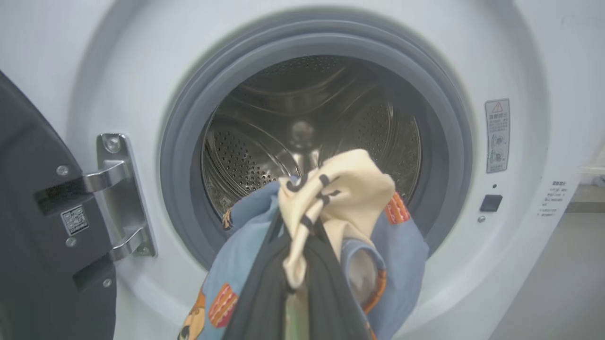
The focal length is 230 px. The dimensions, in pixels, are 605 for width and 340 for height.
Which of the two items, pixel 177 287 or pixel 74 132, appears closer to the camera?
pixel 74 132

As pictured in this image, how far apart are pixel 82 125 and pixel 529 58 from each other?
0.38m

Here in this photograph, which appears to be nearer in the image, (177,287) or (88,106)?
(88,106)

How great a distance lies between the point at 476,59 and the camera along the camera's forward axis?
199 millimetres

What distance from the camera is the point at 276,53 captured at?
0.18 metres

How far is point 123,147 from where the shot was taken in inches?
7.83

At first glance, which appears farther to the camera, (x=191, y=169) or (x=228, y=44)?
(x=191, y=169)

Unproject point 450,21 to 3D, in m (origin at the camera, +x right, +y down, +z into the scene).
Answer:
(0.121, -0.117, 0.185)

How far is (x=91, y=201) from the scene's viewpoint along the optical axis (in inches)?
7.34

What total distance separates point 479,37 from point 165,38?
25.5cm

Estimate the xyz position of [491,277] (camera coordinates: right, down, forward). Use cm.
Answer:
(24.3, 14.4, 29.0)

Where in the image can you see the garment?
(340, 189)

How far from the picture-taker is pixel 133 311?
0.27 m

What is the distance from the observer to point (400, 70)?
0.649 ft

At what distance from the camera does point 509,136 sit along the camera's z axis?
0.23 meters

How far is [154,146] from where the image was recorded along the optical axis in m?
0.21

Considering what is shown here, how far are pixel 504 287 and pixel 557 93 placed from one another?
0.823 ft

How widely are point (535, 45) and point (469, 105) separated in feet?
0.22
